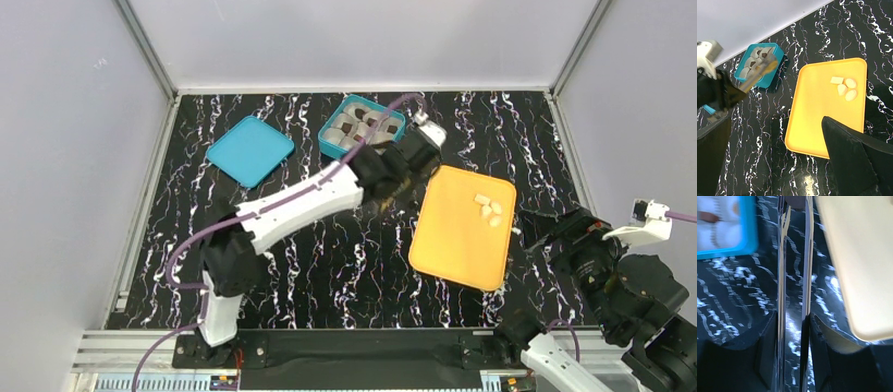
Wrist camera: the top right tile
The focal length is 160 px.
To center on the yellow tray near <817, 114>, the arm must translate right.
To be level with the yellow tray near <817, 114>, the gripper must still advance 8 inches.
